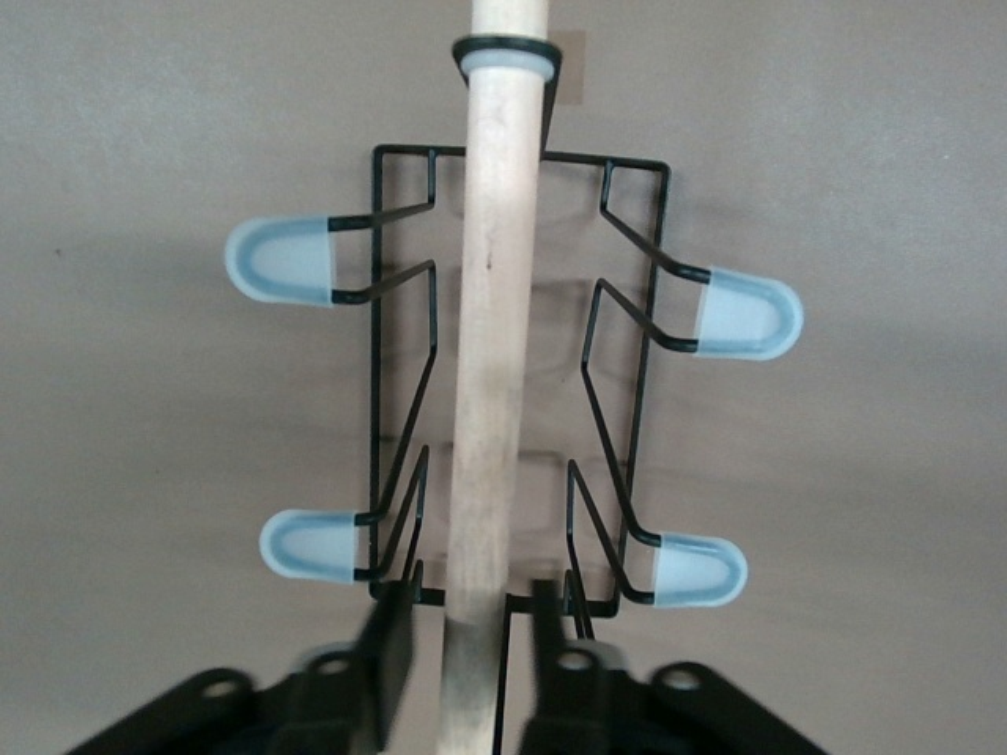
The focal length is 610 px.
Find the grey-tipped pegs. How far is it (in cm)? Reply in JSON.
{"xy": [282, 260], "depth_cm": 13.6}
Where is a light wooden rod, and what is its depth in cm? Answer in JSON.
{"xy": [490, 313], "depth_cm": 11.7}
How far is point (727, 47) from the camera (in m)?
0.259
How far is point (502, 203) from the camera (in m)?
0.112
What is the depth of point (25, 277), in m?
0.297
